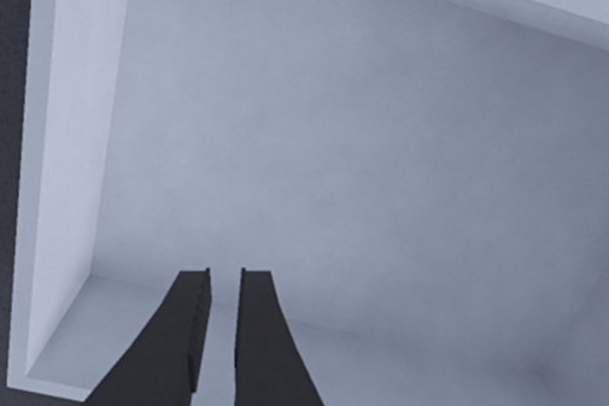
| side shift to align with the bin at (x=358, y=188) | right 5.6 centimetres |
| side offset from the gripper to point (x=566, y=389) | right 17.4 centimetres |
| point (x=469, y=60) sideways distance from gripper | right 10.0 centimetres |
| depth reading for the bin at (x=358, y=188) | 24.9 centimetres |
